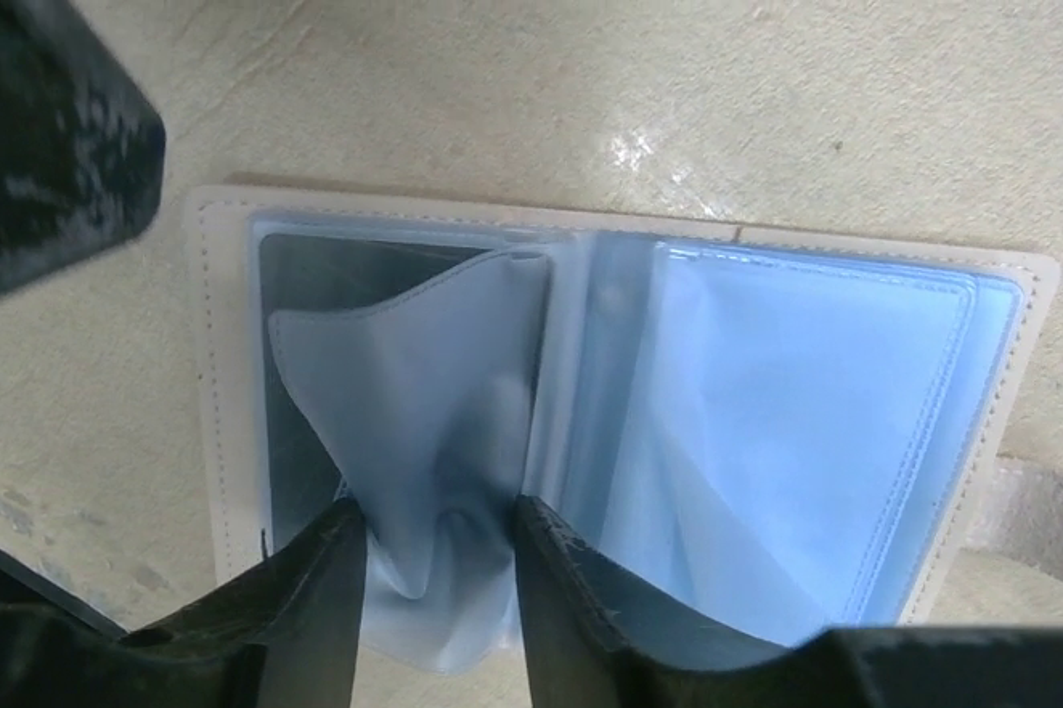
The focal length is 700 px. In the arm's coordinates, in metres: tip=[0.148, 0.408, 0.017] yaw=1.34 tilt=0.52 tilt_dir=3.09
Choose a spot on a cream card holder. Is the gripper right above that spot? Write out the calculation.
Cream card holder: pixel (736, 386)
Going straight down, the gripper lands at: (440, 518)
Offset right in the picture ~ 0.059 m
Offset up in the picture ~ 0.030 m
Picture right, in the arm's axes = (cos(yaw), sin(yaw)) = (cos(1.34), sin(1.34)) = (0.229, 0.973)
Picture up, in the arm's axes = (-sin(yaw), cos(yaw)) = (-0.973, 0.229)
Move = offset right * picture right + offset up * picture up = 0.059 * (0.229, 0.973) + 0.030 * (-0.973, 0.229) = (-0.016, 0.064) m
Goal = tip + move = (0.148, 0.408) + (-0.016, 0.064) = (0.132, 0.472) m
Length of the move = sqrt((-0.016)**2 + 0.064**2) = 0.066 m
Lined up (within 0.02 m)? 0.066 >= 0.02, so no
